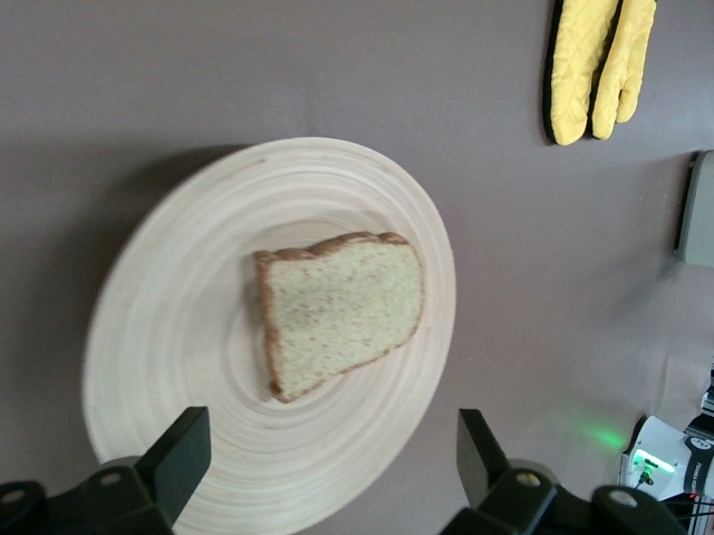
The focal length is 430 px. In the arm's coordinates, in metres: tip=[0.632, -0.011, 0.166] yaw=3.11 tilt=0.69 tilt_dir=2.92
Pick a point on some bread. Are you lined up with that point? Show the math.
Bread: pixel (340, 311)
Where the gripper would land, going straight down: (195, 330)
Gap right in the image ≈ 0.108 m
Gap up in the image ≈ -0.006 m (as if seen from straight overhead; perspective puts the point's pixel above the landing spot)
Image right, in the arm's axes = (cos(yaw), sin(yaw)) = (cos(3.11), sin(3.11)) = (-1.000, 0.032)
Image up, in the arm's axes = (-sin(yaw), cos(yaw)) = (-0.032, -1.000)
Move = gap right × image right + gap up × image up = 0.108 × (-1.000, 0.032) + (-0.006) × (-0.032, -1.000) = (-0.108, 0.009) m
Goal = tip + move = (0.632, -0.011) + (-0.108, 0.009) = (0.524, -0.002) m
Distance to move = √((-0.108)² + 0.009²) = 0.108 m
Lined up (within 0.02 m)? 0.108 ≥ 0.02, so no
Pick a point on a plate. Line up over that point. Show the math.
Plate: pixel (167, 368)
Where the gripper would land, going straight down: (195, 330)
Gap right in the image ≈ -0.020 m
Gap up in the image ≈ -0.019 m
Image right, in the arm's axes = (cos(yaw), sin(yaw)) = (cos(3.11), sin(3.11)) = (-1.000, 0.032)
Image up, in the arm's axes = (-sin(yaw), cos(yaw)) = (-0.032, -1.000)
Move = gap right × image right + gap up × image up = -0.020 × (-1.000, 0.032) + (-0.019) × (-0.032, -1.000) = (0.021, 0.018) m
Goal = tip + move = (0.632, -0.011) + (0.021, 0.018) = (0.653, 0.007) m
Distance to move = √(0.021² + 0.018²) = 0.028 m
Lined up to begin with (within 0.02 m)? 0.028 ≥ 0.02, so no
